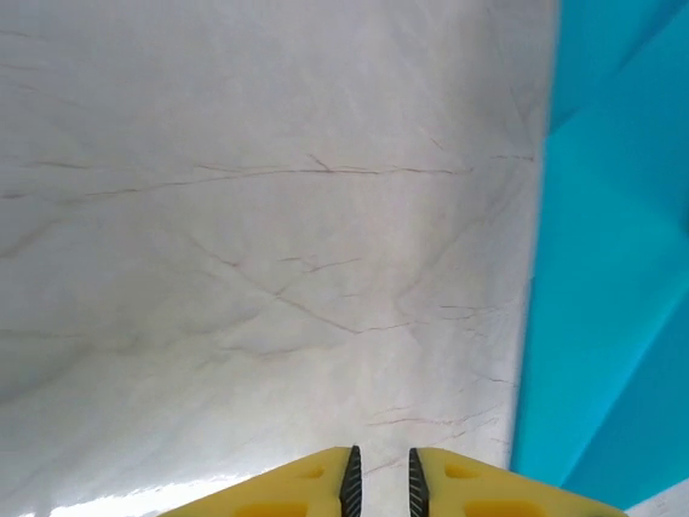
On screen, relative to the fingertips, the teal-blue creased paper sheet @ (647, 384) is higher.
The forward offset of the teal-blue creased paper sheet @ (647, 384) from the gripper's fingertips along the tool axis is 5 cm.
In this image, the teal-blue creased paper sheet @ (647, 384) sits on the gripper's right.
